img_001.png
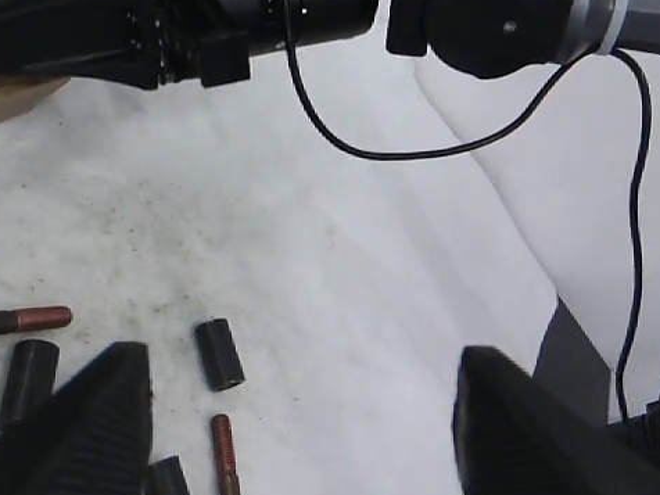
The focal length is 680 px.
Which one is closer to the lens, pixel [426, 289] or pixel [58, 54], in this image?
Pixel [58, 54]
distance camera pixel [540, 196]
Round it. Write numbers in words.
Seventy-four centimetres
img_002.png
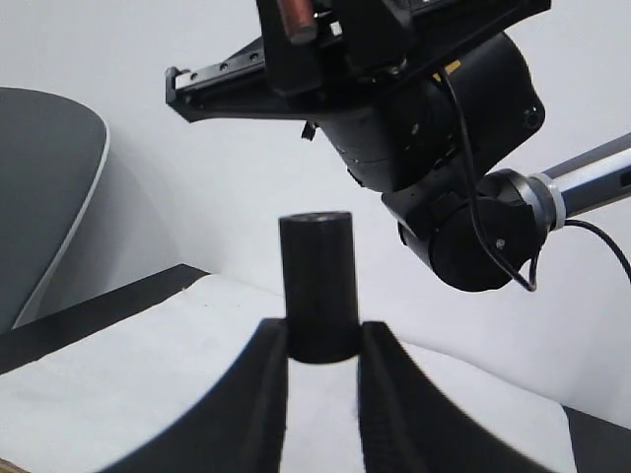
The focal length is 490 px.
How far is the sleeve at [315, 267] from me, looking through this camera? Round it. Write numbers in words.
Eleven centimetres
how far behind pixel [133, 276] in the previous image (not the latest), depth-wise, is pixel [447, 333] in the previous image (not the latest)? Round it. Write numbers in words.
Twenty-two centimetres
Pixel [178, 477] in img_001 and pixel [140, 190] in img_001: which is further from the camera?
Pixel [140, 190] in img_001
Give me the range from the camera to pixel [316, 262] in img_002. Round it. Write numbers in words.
Eleven centimetres
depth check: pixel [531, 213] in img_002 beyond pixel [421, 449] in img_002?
Yes
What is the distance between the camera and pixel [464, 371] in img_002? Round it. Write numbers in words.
Seventy-one centimetres
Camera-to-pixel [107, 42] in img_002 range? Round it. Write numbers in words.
Seventy-nine centimetres
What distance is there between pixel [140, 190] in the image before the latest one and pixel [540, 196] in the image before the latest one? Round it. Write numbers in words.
Forty-nine centimetres
